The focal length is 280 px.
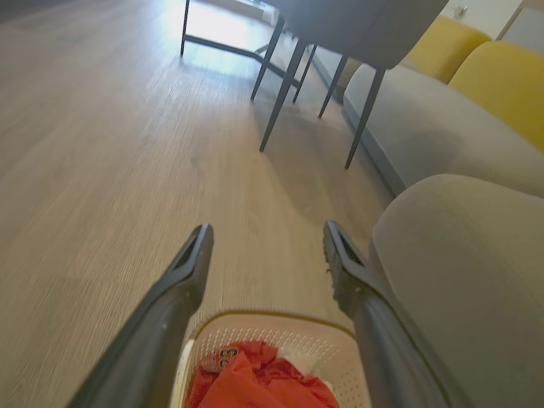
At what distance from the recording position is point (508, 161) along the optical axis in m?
0.80

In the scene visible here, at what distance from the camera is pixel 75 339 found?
1.552 ft

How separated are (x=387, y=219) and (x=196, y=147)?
693 millimetres

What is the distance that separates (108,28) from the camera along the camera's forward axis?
65.11 inches

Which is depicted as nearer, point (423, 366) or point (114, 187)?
point (423, 366)

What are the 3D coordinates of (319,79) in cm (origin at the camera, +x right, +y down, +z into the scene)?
(36.6, -95.5, 207.6)

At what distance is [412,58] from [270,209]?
1.92m

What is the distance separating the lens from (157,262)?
0.63 metres

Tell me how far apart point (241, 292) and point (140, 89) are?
103.6 centimetres

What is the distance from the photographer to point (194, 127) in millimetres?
1101

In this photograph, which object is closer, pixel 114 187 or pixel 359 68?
pixel 114 187

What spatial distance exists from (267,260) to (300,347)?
0.835 feet

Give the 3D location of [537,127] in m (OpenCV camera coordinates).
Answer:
(1.175, -0.339, 1.154)

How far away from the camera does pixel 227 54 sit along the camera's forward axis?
1912 mm

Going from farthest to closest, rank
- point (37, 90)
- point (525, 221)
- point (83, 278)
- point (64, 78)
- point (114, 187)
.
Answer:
1. point (64, 78)
2. point (37, 90)
3. point (114, 187)
4. point (83, 278)
5. point (525, 221)

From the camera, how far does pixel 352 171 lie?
1.20m

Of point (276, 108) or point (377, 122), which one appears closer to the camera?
point (276, 108)

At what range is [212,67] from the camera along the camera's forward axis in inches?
64.94

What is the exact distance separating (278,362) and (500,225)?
466mm

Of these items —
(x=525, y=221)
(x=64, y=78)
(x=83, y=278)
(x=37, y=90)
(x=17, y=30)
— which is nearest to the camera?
(x=525, y=221)

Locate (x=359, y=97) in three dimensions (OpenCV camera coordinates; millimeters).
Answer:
(479, -587, 1486)

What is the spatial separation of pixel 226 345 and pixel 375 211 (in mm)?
753

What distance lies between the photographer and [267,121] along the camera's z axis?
1315 millimetres
